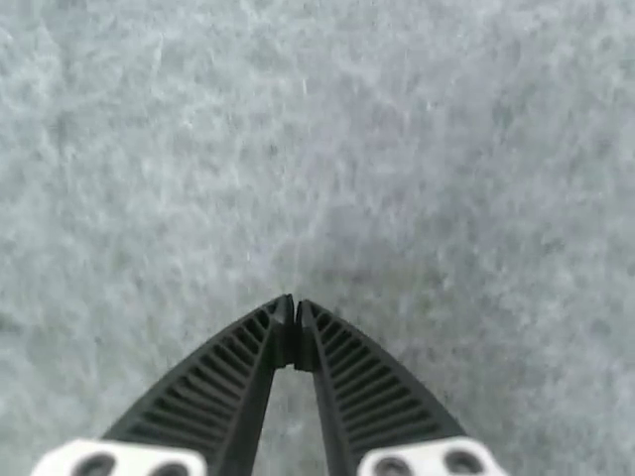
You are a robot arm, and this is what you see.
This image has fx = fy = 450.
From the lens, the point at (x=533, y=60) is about 7.1 in away.
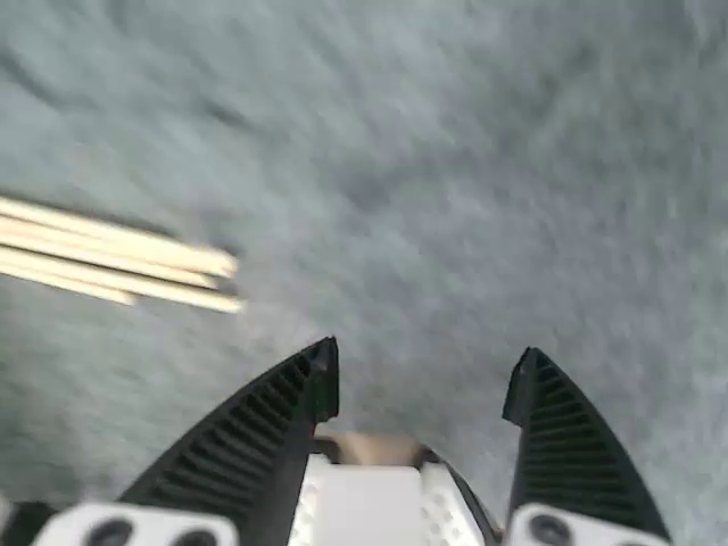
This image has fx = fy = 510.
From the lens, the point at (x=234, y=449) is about 3.6 in away.
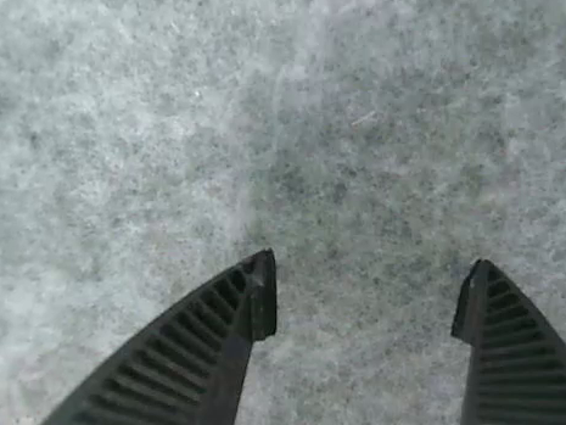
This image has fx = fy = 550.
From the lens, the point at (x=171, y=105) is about 4.9 in away.
